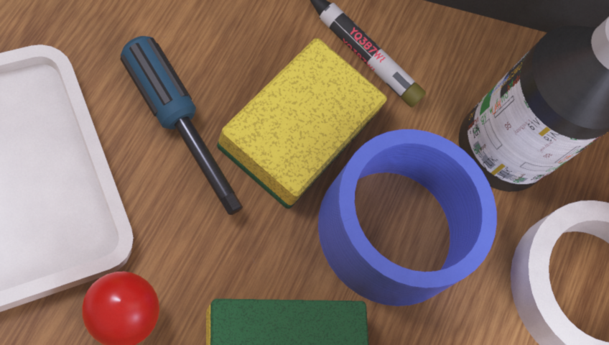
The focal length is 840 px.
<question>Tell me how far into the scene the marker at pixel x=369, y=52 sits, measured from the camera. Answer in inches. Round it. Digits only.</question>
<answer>21</answer>
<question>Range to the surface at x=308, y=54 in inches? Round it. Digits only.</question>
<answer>20</answer>
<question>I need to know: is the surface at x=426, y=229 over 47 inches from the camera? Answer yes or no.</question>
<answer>No</answer>
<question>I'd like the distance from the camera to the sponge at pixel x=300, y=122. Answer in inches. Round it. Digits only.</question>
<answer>20</answer>
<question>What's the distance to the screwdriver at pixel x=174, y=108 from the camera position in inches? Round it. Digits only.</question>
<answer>19</answer>
